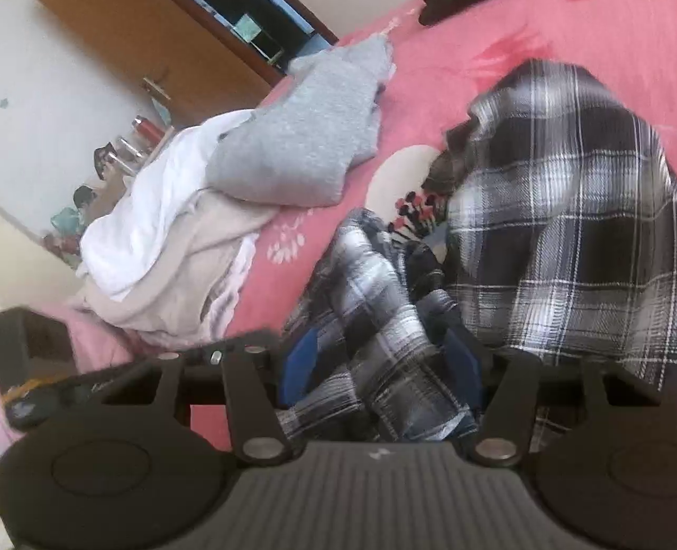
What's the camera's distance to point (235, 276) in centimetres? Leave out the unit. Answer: 50.4
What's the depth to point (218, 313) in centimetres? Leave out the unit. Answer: 47.8
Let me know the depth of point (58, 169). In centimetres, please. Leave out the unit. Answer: 187.1
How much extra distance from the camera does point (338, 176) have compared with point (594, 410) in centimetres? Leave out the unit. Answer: 36.3
